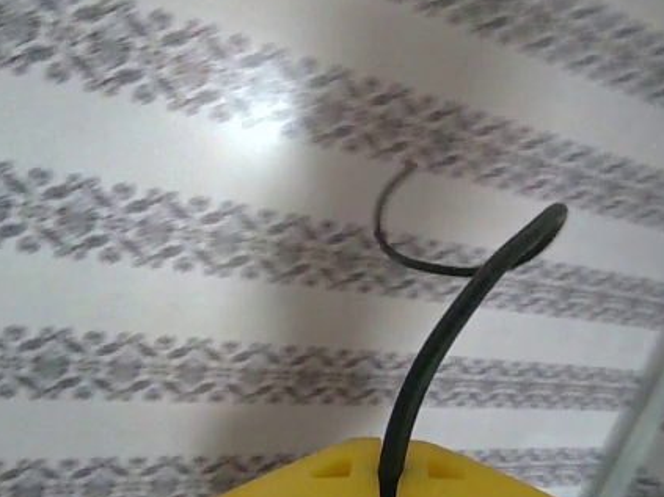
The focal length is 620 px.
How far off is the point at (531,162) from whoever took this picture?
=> around 629 millimetres
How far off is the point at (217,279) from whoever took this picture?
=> around 562 millimetres
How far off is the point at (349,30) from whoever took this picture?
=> around 513 millimetres
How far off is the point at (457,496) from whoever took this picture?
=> around 73 millimetres
